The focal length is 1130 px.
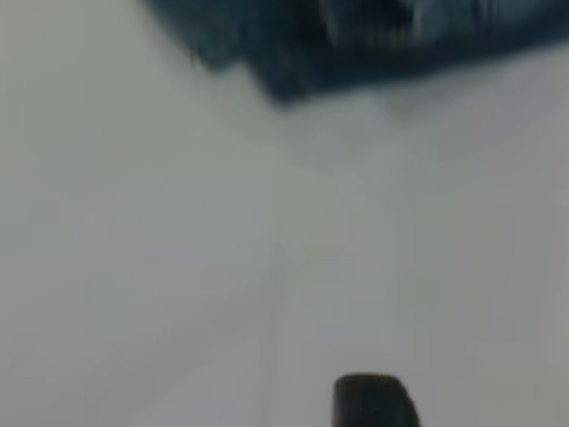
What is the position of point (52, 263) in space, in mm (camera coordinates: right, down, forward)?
(-107, 23, 519)

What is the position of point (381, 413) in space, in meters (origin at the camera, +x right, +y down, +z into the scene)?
(0.010, 0.020, 0.115)

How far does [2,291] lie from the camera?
51.3cm

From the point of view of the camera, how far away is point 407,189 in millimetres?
537

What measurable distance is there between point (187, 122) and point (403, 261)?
126mm

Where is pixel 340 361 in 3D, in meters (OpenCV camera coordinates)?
(0.025, 0.065, 0.500)

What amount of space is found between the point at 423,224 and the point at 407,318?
0.156 ft

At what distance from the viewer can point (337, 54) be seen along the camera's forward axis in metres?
0.554

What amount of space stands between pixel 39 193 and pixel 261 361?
0.136 m

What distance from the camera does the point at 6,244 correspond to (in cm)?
52.4

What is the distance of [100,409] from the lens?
1.605 ft

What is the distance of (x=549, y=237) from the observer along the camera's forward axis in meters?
0.527

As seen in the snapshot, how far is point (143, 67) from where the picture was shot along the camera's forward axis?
56.7 cm

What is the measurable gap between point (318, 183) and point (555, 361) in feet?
0.436

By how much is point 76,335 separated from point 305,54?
176 mm

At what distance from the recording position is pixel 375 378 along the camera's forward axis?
1.629ft

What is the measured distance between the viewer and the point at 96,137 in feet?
1.802

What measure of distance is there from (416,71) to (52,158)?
0.597 feet
